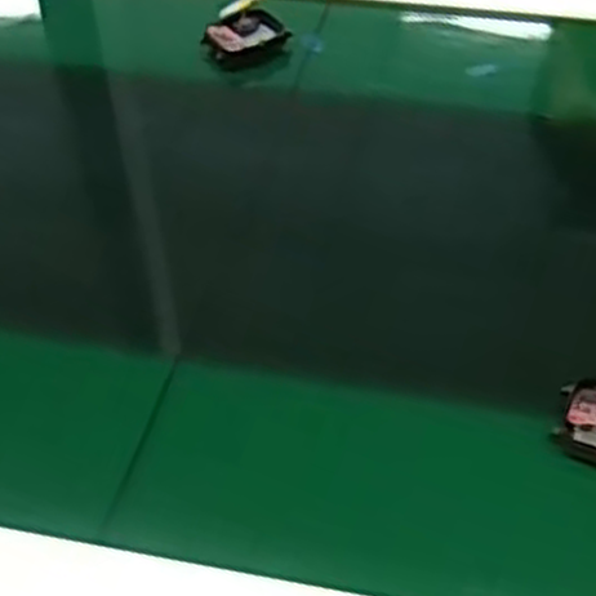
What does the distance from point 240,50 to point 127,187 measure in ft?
0.752

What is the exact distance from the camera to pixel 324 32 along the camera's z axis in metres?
0.622

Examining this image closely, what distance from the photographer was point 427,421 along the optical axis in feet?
1.335

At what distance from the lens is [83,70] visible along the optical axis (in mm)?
713

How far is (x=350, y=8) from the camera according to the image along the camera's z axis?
63.5cm

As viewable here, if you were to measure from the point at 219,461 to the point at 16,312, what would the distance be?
0.480 meters

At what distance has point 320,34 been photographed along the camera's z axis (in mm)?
621

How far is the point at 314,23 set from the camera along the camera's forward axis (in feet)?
2.051

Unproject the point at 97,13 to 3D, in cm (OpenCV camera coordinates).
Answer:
(-13.1, -18.5, 68.6)

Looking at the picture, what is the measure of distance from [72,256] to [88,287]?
0.097 ft

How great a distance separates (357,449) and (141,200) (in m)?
0.458

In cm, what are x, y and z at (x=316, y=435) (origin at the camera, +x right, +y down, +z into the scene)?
(0.8, 5.5, 40.4)

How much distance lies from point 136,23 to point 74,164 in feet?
0.418

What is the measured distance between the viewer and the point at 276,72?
0.611 metres

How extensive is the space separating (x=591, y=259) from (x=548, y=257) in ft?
0.158

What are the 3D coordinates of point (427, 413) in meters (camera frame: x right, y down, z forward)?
(0.052, 0.046, 0.407)

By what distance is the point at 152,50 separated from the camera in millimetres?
733

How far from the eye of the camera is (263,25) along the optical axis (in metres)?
0.620
